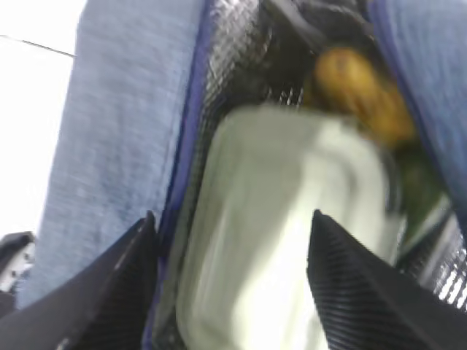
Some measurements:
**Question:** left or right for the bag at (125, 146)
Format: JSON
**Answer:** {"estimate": "left"}

